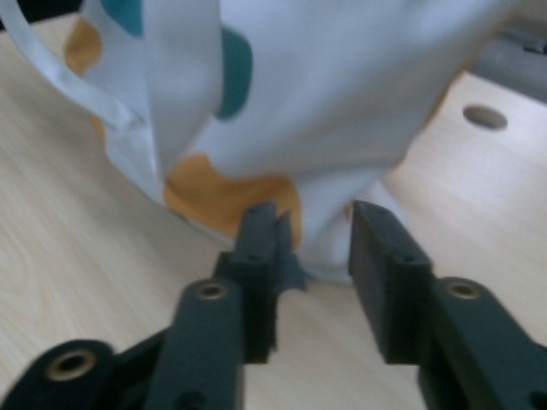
Depth reading at the surface at column 460, row 304? (Unit: cm) Answer in a sentence.
From where the picture was taken, the surface at column 460, row 304 is about 6.3 cm away.
The surface at column 55, row 137 and the surface at column 460, row 304: distance? (Unit: cm) Answer in a sentence.
From the surface at column 55, row 137 to the surface at column 460, row 304 it is 40.0 cm.
Checking: how far is the surface at column 129, row 284 from my camera right now? (Unit: cm) Answer in a sentence.
From the look of it, the surface at column 129, row 284 is 26.3 cm from the camera.
Find the distance between the surface at column 546, row 67 and the camera. (Unit: cm) Answer in a sentence.
The surface at column 546, row 67 sits 205.9 cm from the camera.
Compare the depth of the surface at column 443, row 371 and the surface at column 523, row 45. Which is farther? Answer in a sentence.
Of the surface at column 443, row 371 and the surface at column 523, row 45, the one with the larger depth is the surface at column 523, row 45.
What distance is the surface at column 55, row 137 from the camera at? (Unit: cm) Answer in a sentence.
The surface at column 55, row 137 appears at a camera distance of 36.7 cm.
How far would I have to move to get from the surface at column 129, row 284 to the surface at column 546, row 67 in a straight line? (Unit: cm) Answer in a sentence.
The surface at column 129, row 284 and the surface at column 546, row 67 sit about 257.5 cm from each other.
